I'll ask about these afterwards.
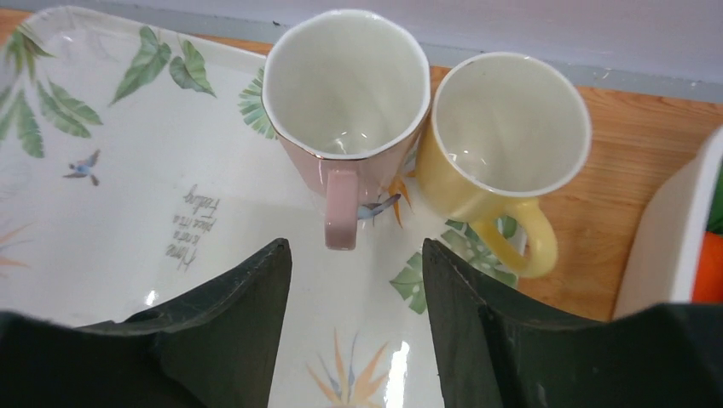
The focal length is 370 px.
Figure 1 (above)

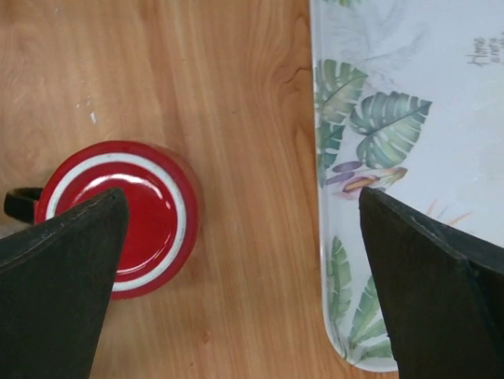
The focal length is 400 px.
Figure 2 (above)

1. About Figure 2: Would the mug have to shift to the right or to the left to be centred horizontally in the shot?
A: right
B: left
A
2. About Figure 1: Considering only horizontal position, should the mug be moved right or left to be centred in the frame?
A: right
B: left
B
